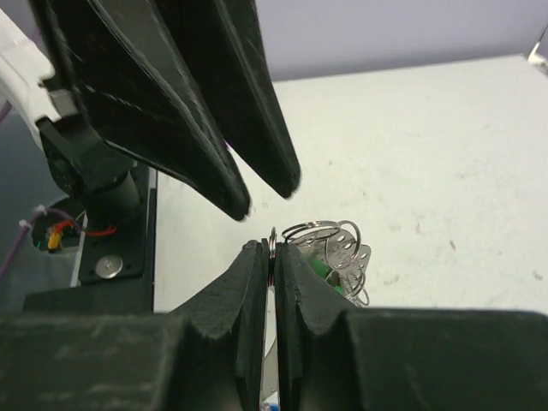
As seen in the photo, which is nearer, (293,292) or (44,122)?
(293,292)

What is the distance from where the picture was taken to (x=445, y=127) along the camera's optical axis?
22.93 inches

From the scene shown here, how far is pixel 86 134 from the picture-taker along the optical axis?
35.7 cm

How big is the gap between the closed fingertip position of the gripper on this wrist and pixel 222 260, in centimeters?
28.7

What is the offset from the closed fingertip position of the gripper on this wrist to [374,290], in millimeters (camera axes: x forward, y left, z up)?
(249, -110, -74)

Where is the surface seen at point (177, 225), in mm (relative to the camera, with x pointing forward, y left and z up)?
(462, 119, -25)

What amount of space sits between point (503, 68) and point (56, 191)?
31.15 inches

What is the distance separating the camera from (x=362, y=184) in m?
0.502

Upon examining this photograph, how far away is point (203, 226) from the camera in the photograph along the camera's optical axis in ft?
1.509

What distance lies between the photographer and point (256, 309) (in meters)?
0.098

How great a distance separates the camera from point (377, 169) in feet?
1.713

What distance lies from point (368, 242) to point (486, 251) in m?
0.137

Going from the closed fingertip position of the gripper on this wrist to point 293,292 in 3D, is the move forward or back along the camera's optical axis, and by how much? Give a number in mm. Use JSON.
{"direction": "back", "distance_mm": 57}

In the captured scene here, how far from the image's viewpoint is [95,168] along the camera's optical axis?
14.29 inches

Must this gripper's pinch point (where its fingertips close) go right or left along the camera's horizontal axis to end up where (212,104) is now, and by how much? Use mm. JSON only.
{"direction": "left", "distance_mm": 23}

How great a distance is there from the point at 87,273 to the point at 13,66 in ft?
0.719

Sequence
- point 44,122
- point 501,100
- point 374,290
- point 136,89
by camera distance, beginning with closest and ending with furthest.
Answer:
point 136,89 < point 44,122 < point 374,290 < point 501,100

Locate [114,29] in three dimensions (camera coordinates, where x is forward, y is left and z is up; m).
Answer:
(0.109, 0.047, 0.052)

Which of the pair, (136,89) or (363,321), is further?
(136,89)

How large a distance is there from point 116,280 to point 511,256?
44.9cm

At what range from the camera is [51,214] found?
467mm

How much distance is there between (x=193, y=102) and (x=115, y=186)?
331 mm

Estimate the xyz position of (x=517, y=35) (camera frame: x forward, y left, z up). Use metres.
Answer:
(0.715, -0.478, 0.334)

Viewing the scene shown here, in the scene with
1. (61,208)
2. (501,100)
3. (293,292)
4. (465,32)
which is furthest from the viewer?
(465,32)

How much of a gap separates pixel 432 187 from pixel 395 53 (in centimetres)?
33.2

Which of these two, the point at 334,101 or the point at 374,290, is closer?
the point at 374,290

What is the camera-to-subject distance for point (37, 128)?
1.140ft
